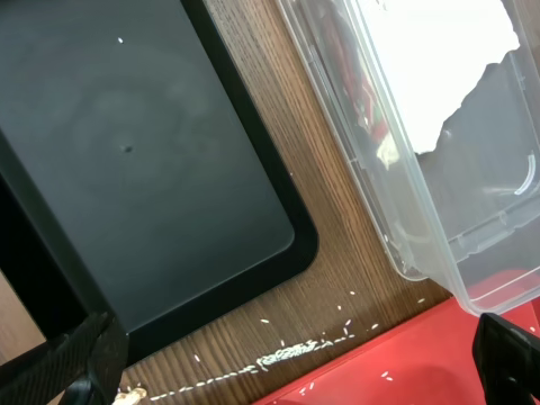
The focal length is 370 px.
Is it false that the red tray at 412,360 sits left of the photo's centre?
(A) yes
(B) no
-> A
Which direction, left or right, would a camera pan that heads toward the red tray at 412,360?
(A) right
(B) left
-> A
